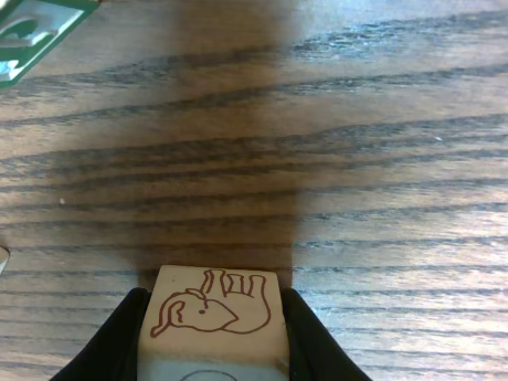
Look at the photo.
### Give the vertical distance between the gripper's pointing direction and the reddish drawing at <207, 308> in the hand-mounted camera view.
Up 0.012 m

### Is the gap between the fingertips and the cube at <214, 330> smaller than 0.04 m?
Yes

